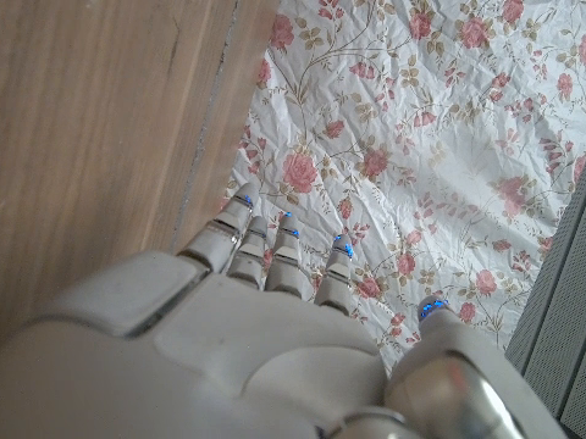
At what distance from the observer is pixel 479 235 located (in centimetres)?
64.8

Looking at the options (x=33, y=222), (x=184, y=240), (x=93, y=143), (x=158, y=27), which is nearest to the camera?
(x=33, y=222)

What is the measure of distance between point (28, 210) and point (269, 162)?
488mm

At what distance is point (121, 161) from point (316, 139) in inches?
18.40

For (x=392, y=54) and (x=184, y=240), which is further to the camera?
(x=392, y=54)

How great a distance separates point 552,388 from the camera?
110.7 cm

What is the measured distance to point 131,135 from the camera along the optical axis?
19.6cm

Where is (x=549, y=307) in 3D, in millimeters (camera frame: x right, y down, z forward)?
(1235, 393, 1205)

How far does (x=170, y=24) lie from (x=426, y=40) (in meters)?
0.578

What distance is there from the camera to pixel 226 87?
377 mm

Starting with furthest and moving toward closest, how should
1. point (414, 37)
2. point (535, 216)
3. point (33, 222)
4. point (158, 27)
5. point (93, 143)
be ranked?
point (535, 216)
point (414, 37)
point (158, 27)
point (93, 143)
point (33, 222)

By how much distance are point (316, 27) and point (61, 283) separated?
0.599 metres

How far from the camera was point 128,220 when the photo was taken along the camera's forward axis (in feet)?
0.739

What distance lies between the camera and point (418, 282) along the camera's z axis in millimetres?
644

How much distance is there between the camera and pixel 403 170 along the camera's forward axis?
0.617 meters

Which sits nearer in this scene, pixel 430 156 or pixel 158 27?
pixel 158 27

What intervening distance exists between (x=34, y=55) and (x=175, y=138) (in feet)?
0.495

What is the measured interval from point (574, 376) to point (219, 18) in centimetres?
168.9

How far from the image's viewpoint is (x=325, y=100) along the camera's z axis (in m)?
0.595

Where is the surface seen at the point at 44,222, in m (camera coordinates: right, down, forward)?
(-0.121, 0.002, 0.144)

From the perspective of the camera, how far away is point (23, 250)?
137 mm

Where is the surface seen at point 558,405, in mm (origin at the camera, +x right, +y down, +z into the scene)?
(1152, 746, 1073)
